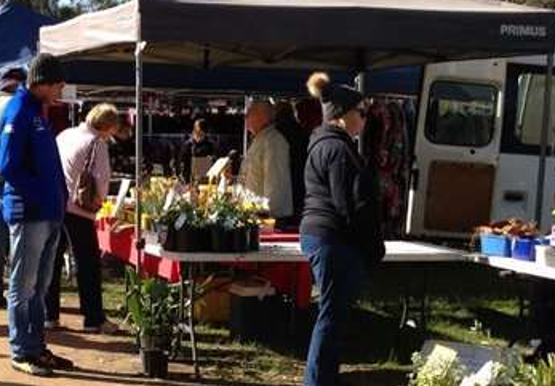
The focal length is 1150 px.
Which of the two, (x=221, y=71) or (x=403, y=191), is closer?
(x=403, y=191)

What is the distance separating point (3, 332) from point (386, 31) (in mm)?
3493

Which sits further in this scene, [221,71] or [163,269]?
[221,71]

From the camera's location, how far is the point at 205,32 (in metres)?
7.34

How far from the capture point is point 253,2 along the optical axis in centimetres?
762

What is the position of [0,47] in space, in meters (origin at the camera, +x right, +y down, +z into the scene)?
(-3.51, -1.85, 14.48)

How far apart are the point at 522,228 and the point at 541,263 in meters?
0.58

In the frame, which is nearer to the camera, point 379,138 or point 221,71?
point 379,138

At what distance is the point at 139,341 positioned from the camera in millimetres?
7281

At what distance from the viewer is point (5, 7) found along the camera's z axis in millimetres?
15476

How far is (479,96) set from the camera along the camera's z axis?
39.7 feet

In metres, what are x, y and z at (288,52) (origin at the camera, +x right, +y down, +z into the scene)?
(0.10, -1.30, 10.84)

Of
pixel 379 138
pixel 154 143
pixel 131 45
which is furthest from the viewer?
pixel 154 143

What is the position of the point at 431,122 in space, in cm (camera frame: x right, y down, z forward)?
(157, -72, 1218)

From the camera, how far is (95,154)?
27.2 feet

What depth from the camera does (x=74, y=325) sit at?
341 inches

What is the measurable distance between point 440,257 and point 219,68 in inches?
244

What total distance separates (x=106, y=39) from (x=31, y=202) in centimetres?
194

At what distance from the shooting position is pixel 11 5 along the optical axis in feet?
51.3

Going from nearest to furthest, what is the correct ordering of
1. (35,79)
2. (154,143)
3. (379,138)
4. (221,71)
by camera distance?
(35,79), (379,138), (221,71), (154,143)

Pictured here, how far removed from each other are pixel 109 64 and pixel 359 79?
380cm

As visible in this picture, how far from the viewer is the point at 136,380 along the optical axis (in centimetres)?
703

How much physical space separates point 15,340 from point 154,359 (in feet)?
2.88
